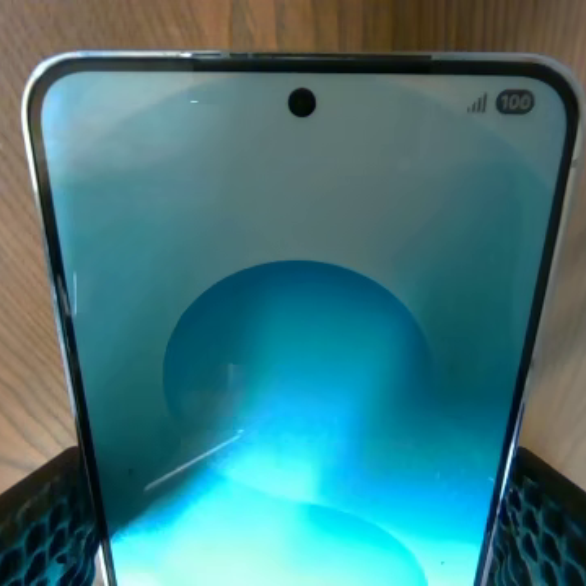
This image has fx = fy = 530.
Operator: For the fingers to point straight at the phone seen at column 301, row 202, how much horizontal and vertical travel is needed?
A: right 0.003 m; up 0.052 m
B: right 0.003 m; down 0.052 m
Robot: A: right 0.003 m; up 0.052 m
